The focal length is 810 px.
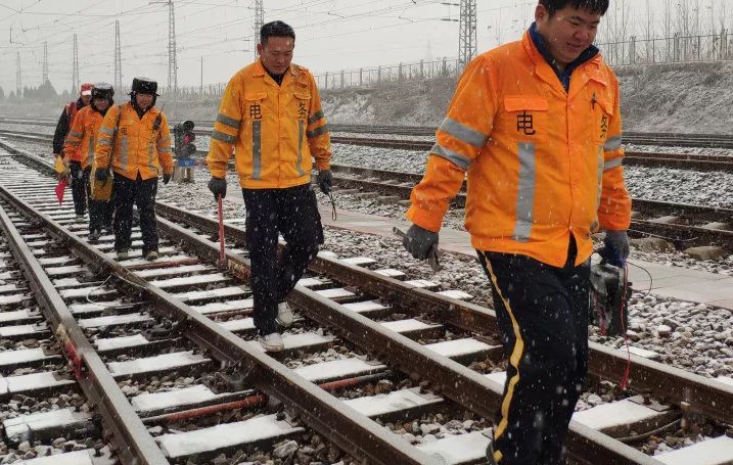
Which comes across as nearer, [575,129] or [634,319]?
[575,129]

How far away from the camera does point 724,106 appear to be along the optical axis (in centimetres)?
2847

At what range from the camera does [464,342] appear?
5014 mm

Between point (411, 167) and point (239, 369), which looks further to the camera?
point (411, 167)

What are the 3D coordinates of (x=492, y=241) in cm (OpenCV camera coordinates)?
(43, 3, 280)

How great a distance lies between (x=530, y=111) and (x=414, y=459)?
4.47 feet

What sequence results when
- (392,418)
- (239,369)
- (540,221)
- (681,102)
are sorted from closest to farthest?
(540,221) < (392,418) < (239,369) < (681,102)

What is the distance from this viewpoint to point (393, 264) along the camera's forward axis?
25.0ft

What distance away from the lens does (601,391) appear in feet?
13.8

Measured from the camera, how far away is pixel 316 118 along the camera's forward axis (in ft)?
17.4

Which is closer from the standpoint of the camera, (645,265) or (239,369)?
(239,369)

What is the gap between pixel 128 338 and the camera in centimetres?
525

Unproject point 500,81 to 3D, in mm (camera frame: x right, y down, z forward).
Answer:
(454, -514, 2741)

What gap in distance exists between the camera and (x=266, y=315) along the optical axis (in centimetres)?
511

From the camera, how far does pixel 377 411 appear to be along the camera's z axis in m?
3.90

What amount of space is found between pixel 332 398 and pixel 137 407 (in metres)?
1.03

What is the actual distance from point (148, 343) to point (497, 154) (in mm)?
3116

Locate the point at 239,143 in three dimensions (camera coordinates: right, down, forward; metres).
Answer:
(-0.80, -0.56, 5.07)

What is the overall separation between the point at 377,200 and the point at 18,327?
7277 mm

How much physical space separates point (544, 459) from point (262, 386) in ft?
5.72

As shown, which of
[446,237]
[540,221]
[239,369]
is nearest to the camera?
[540,221]

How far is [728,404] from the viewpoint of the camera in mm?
3716

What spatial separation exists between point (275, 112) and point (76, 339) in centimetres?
183
